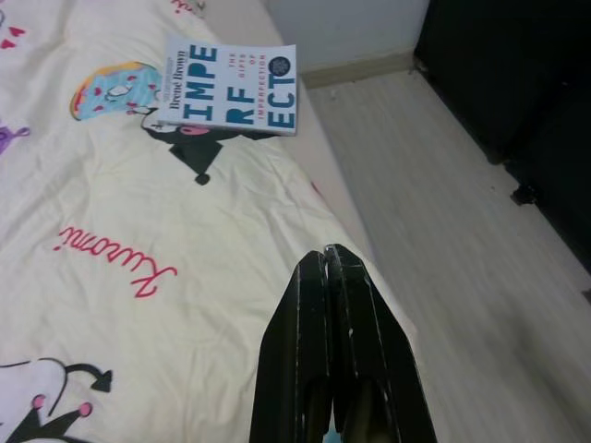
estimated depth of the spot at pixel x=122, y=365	0.353 metres
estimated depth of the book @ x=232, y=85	0.561 metres
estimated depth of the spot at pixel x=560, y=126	0.820 metres
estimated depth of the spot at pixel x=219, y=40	0.664 metres
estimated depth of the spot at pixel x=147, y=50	0.604 metres
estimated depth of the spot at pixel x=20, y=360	0.350 metres
